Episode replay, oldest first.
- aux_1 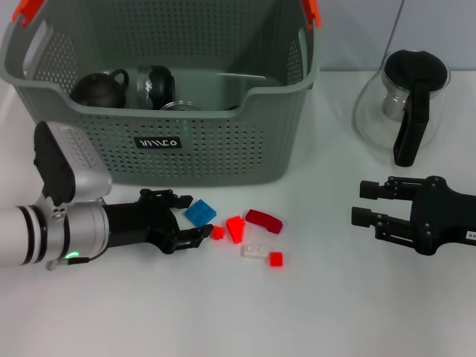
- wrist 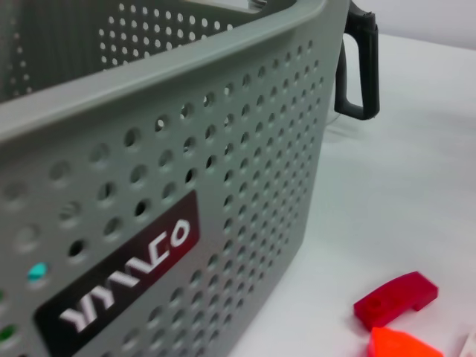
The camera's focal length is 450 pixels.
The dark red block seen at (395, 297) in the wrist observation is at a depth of twenty-four centimetres.
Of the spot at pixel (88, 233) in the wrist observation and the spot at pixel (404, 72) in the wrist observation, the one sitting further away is the spot at pixel (404, 72) in the wrist observation.
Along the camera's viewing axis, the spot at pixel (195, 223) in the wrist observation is fourteen centimetres out.
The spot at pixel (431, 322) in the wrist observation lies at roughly twenty-five centimetres from the camera.
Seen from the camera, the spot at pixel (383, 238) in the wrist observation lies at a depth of thirty-one centimetres.
